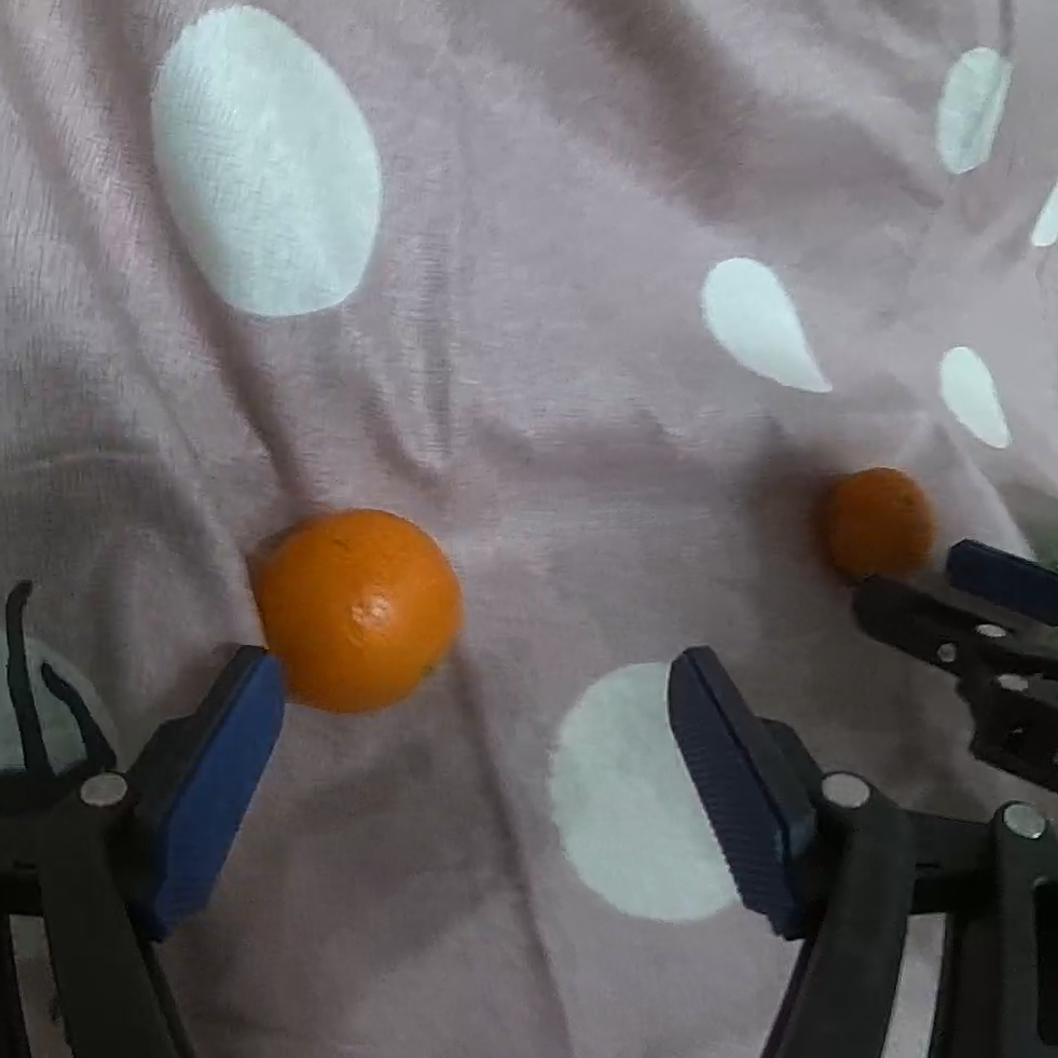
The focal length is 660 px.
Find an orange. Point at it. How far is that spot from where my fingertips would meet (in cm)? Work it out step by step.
Where the fingertips would meet: pixel (484, 660), depth ≈ 13.1 cm
Orange: pixel (355, 598), depth ≈ 12.2 cm
Forward = object depth - fingertip depth = 12.2 - 13.1 = -0.9 cm
Right of the fingertips ≈ -2.4 cm
Down from the fingertips ≈ -1.4 cm
Total distance = √(forward² + right² + down²) = √((-0.9)² + (-2.4)² + (-1.4)²) = 2.9 cm
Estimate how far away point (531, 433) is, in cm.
16.8
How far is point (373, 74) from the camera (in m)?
0.14
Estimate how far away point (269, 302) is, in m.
0.13
